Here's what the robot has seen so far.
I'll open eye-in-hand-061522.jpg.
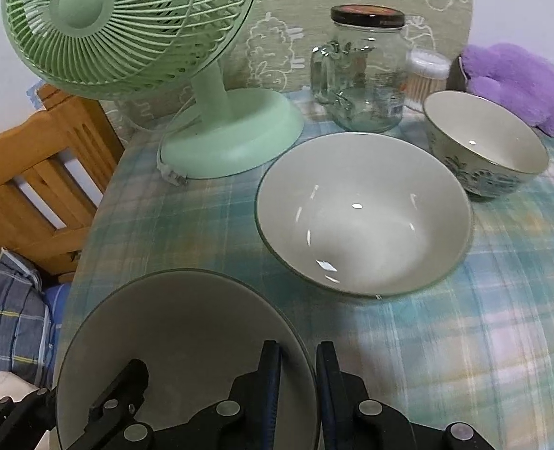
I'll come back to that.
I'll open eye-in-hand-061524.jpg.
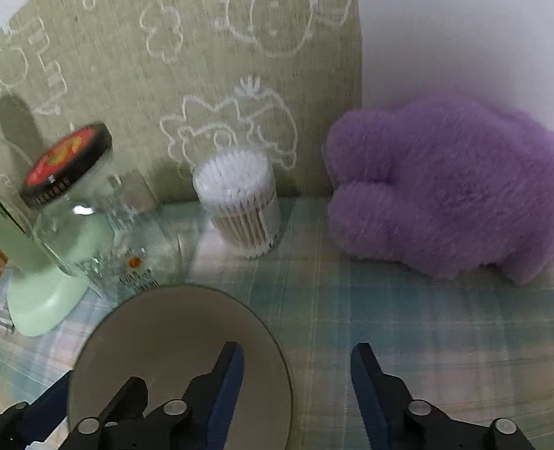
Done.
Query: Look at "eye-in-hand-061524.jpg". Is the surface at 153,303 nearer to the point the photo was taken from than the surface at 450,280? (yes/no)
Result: Yes.
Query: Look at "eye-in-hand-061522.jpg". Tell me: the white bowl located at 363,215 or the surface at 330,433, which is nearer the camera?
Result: The surface at 330,433.
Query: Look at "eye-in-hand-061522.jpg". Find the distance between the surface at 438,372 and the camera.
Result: Roughly 15.4 centimetres.
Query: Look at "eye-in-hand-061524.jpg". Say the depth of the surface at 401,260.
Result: Roughly 20.4 centimetres.
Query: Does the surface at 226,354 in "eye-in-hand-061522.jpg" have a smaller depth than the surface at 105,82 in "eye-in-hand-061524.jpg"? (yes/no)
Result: Yes.
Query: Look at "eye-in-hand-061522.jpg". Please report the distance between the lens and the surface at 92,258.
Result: Roughly 25.9 centimetres.
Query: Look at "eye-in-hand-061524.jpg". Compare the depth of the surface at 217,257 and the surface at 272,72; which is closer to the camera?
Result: The surface at 272,72.
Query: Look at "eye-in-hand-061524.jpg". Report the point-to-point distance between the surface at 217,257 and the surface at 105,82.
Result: Roughly 19.8 centimetres.
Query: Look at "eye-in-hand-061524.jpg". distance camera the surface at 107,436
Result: Roughly 5.9 centimetres.
